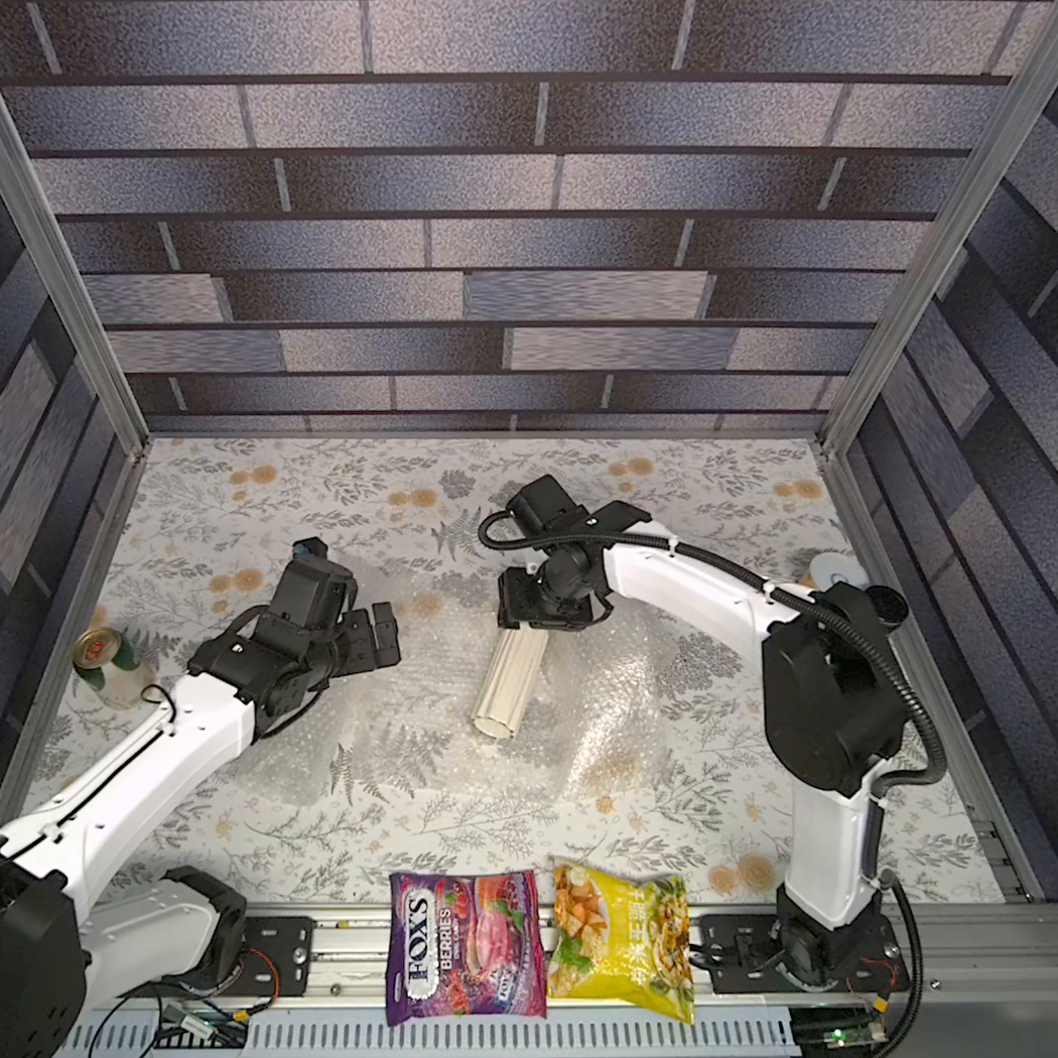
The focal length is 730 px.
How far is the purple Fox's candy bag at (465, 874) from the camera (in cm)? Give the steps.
Physical span ≈ 16.5 cm
Opposite edges: (389, 874), (541, 873)
Span in the image = √((541 − 389)² + (874 − 873)²) = 152 px
Depth = focal length × physical span ÷ span in the image = 730 × 16.5 ÷ 152 = 79.2 cm
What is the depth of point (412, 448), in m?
1.22
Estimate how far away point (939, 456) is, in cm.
101.4
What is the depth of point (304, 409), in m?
1.24
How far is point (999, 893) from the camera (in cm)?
79.6
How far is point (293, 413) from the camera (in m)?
1.24
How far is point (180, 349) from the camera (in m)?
1.14
